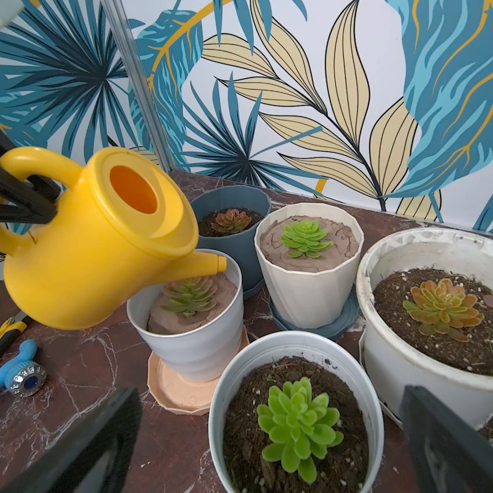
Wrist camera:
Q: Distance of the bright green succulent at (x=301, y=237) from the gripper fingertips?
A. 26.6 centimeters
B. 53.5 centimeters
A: A.
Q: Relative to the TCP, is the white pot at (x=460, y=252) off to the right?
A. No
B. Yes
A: B.
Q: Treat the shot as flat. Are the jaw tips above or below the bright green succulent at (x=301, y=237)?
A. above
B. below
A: B.
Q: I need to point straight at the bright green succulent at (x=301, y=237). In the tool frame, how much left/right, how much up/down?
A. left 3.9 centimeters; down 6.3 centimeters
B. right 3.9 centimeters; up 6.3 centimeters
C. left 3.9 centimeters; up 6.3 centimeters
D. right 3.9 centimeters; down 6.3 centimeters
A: D.
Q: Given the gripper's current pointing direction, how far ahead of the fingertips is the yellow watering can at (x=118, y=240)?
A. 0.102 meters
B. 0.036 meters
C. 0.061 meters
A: A.
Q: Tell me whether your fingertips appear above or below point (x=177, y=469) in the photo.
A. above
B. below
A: A.
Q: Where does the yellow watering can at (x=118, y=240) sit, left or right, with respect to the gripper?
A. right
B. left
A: B.
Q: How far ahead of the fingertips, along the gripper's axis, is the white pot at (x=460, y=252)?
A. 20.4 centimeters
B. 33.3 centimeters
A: A.
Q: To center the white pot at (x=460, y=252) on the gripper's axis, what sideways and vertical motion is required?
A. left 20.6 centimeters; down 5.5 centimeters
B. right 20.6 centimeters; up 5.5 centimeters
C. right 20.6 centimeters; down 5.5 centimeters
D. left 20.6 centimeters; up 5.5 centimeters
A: C.
